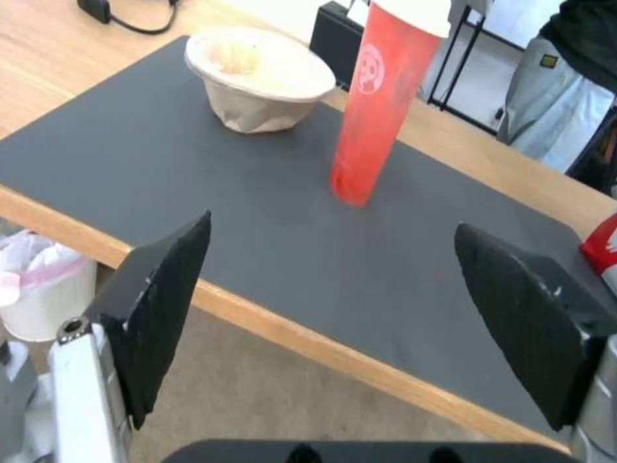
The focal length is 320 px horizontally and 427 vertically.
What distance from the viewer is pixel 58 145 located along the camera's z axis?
0.972 feet

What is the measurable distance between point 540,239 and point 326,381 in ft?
2.644

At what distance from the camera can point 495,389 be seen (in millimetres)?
298

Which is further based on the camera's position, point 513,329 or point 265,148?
point 265,148

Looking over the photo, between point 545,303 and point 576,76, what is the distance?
4.726 feet

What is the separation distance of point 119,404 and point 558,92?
151.9 cm

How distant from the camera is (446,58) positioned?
2.791 metres

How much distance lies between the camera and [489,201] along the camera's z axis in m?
0.561

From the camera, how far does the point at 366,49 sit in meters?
0.327

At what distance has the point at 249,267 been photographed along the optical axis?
0.947 ft

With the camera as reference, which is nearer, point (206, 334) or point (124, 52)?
point (124, 52)

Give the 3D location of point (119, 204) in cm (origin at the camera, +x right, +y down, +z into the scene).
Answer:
(-16.8, -1.8, 28.0)

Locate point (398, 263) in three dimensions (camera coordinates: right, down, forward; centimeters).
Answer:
(10.4, 2.8, 36.4)

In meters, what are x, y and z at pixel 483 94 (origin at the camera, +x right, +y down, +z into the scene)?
(1.588, -0.930, 2.874)

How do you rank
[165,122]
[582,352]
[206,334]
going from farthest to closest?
[206,334]
[165,122]
[582,352]

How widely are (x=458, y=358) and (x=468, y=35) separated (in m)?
2.998

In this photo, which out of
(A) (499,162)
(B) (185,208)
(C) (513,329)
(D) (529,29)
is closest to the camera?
(C) (513,329)

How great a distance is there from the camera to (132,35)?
1.634 feet

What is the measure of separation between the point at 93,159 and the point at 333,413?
0.984 m

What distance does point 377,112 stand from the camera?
34.2 cm

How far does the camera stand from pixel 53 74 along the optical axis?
36.7 centimetres

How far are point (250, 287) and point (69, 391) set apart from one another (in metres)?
0.212

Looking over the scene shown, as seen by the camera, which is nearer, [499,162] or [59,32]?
[59,32]
